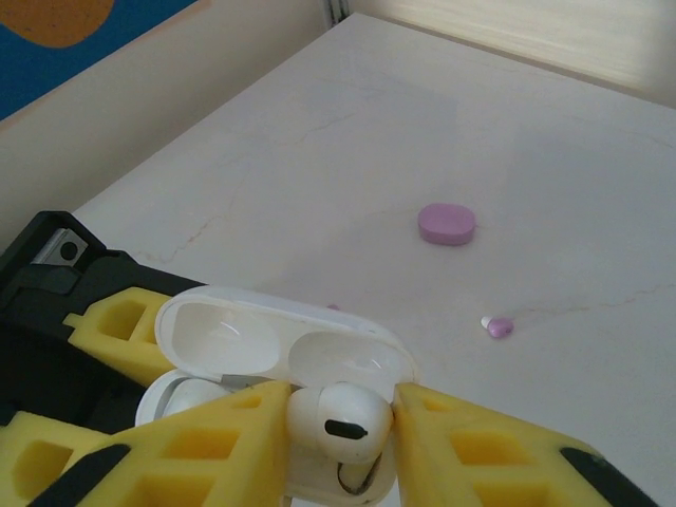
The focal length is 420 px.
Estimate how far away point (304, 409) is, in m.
0.084
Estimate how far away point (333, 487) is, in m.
0.087
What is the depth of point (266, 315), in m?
0.090
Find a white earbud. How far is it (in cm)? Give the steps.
Position in the image: (341, 419)
Endpoints: (288, 402), (387, 437)
Apparent size = √((387 - 288)² + (437 - 402)²) = 105 px
Physical size ≈ 2.1 cm
Depth = focal length · physical size / apparent size = 420 · 2.1 / 105 = 8.4 cm
